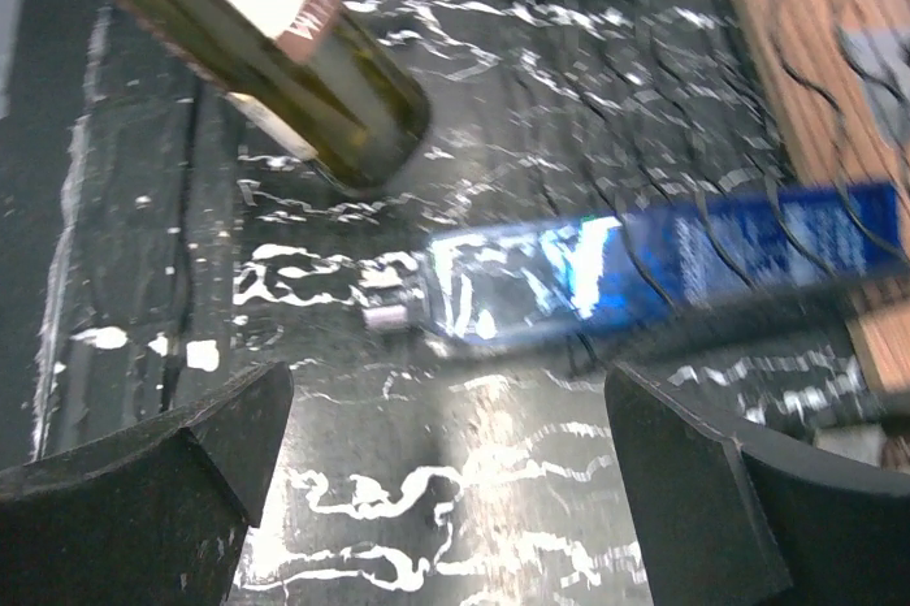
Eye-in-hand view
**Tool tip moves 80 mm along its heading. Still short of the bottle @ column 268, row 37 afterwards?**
Yes.

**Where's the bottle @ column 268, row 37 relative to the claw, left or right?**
Left.

